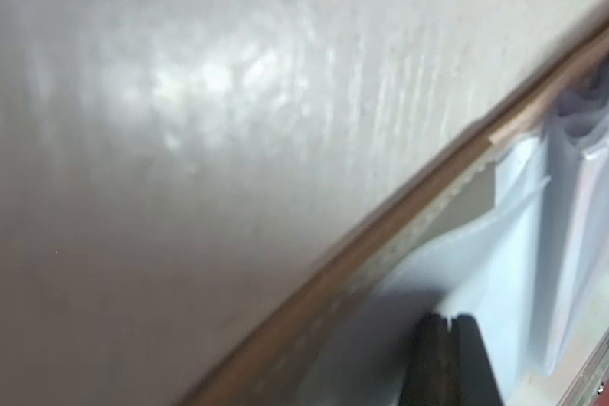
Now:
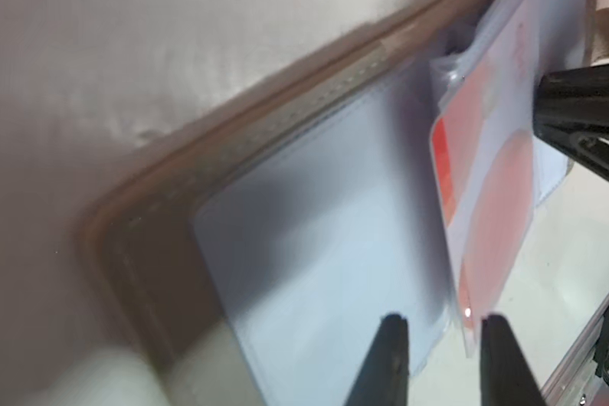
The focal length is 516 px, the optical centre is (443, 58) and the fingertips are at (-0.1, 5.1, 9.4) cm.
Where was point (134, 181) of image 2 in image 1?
[214, 377]
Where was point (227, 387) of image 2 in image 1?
out of view
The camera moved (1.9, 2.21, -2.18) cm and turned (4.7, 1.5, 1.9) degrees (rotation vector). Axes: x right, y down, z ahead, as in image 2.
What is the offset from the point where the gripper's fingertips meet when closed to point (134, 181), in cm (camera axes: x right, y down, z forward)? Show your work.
Same point in image 1: (214, 377)
Lens distortion: small
Corrected for the turn = (214, 377) rotated by (-4.7, -1.5, -1.9) degrees = (196, 452)
Parallax in y = 452 - 181 = 271 px
Pixels from centre = 452 - 58 = 394 px
Depth = (focal length · move down - pixels from centre · move ahead) / parallax = (516 · 2.21 - 394 · (-2.18)) / 271 = (1140.36 - (-858.92)) / 271 = 1999.28 / 271 = 7.4 cm
Right of the camera ≈ -4.4 cm
Down from the camera ≈ 1.6 cm
From the fingertips = (right, down, depth) - fingertips = (-4.4, 1.6, 7.4) - (-0.1, 5.1, 9.4) = (-4.3, -3.5, -2.0) cm
Would closing now pinch that exact spot? no
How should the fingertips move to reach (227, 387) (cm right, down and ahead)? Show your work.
Same point in image 1: out of view, so can't triangulate
Depth ≈ 10.3 cm
Right of the camera ≈ -4.3 cm
Down from the camera ≈ 6.2 cm
From the fingertips = (right, down, depth) - fingertips = (-4.3, 6.2, 10.3) - (-0.1, 5.1, 9.4) = (-4.2, 1.1, 0.9) cm
Would closing now pinch that exact spot? maybe
